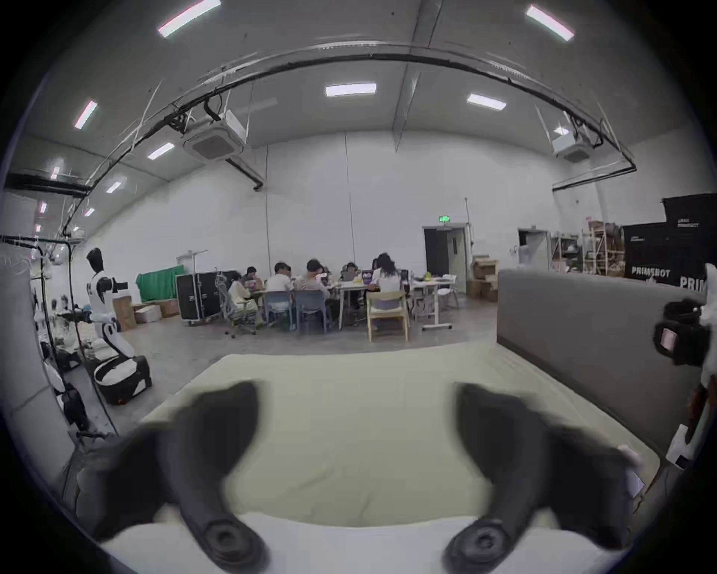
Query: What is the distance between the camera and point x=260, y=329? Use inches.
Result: 154.6 inches
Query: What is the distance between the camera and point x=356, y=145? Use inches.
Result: 223.6 inches
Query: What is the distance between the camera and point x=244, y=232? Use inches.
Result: 234.2 inches
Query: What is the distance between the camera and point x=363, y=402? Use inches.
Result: 33.2 inches
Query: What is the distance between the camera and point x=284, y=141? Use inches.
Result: 222.4 inches
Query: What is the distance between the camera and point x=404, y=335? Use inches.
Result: 124.3 inches
